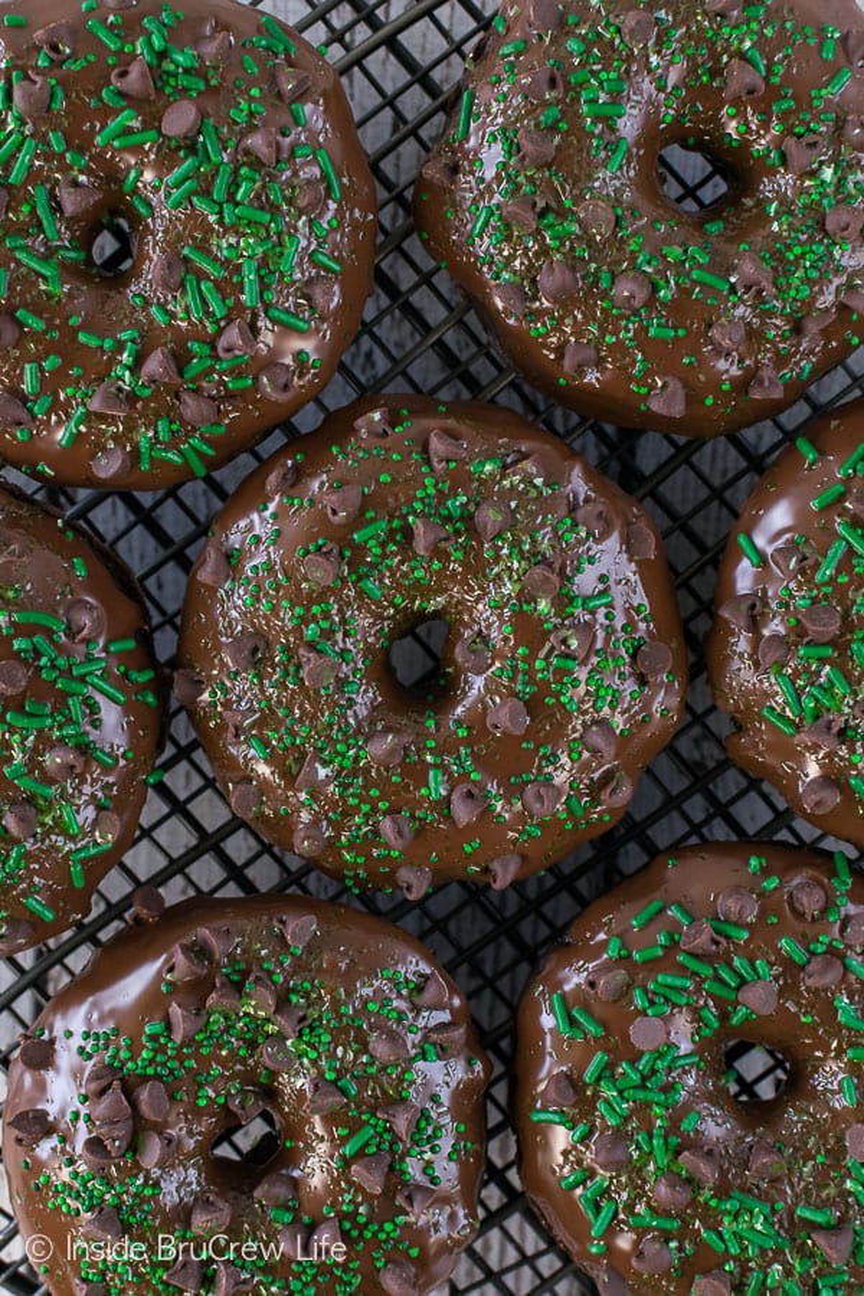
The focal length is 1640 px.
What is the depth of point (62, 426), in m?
0.258
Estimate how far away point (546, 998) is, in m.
0.268
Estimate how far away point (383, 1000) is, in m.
0.264
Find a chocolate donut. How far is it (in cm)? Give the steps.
Position in the image: (500, 668)
Endpoints: (185, 621), (686, 668)
Size in the image = √((686 - 185)² + (668 - 621)²) = 503 px
Physical size ≈ 8.1 cm
Distance from the camera = focal length · physical size / size in the image = 1640 · 8.1 / 503 = 26.4 cm
